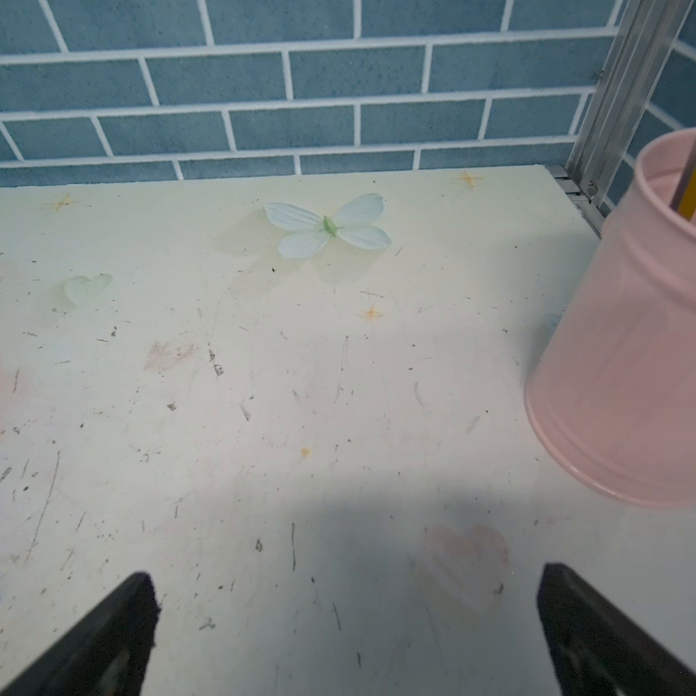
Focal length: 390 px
Right now, the pink cup at (667, 374) is 12.7 centimeters from the gripper tips.
